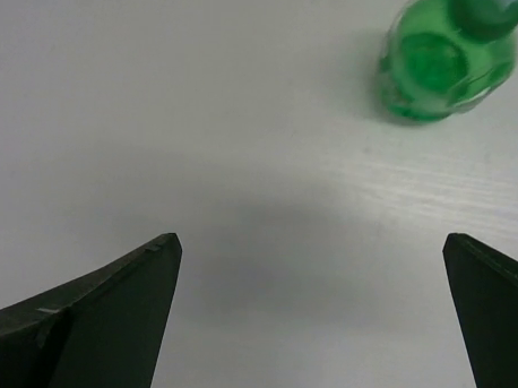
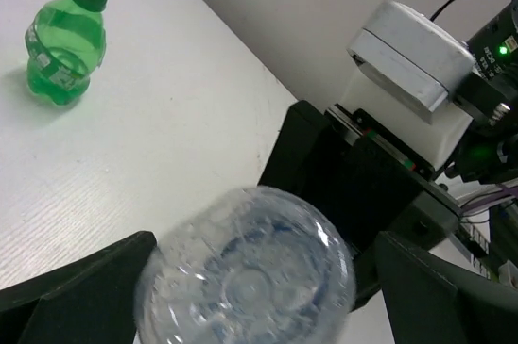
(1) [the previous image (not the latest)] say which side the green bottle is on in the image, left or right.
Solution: right
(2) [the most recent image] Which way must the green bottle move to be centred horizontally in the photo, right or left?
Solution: right
